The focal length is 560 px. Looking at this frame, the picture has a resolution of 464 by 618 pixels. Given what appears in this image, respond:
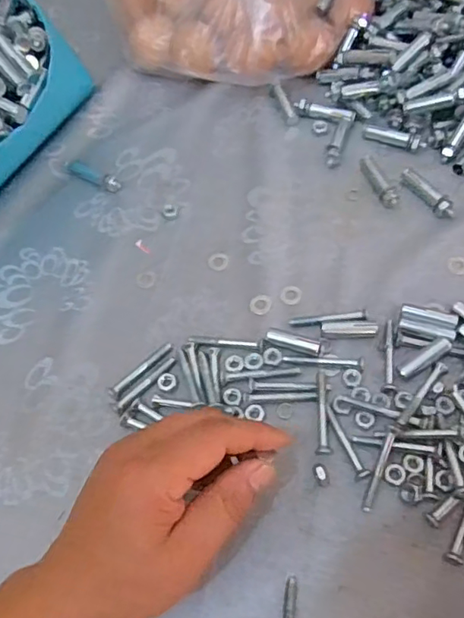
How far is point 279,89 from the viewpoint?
1.692ft

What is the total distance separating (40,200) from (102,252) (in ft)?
0.27

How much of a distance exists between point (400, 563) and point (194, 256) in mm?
264

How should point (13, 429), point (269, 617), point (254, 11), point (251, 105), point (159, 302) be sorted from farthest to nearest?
1. point (251, 105)
2. point (254, 11)
3. point (159, 302)
4. point (13, 429)
5. point (269, 617)

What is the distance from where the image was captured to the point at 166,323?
1.364 feet

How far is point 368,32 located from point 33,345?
39.4 centimetres

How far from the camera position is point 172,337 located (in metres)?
0.41

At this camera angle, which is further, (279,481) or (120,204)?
(120,204)

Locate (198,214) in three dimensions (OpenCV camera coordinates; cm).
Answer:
(-2.7, -7.7, 46.6)

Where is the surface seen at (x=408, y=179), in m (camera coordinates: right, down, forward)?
(0.146, -0.105, 0.458)

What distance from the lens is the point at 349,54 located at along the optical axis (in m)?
0.51

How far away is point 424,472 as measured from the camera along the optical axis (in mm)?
338

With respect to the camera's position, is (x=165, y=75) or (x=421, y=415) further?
(x=165, y=75)

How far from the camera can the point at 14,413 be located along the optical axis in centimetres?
39.1

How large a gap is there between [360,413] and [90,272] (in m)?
0.23

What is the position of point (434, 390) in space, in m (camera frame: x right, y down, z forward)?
(0.134, 0.054, 0.358)

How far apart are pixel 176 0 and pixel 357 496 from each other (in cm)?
45.0

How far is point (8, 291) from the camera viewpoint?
17.54 inches

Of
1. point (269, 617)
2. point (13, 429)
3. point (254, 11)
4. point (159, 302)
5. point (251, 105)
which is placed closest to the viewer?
point (269, 617)

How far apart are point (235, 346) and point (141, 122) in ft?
0.83

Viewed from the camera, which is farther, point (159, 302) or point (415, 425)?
point (159, 302)

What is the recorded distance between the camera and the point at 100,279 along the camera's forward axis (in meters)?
0.44

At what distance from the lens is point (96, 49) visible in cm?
58.6
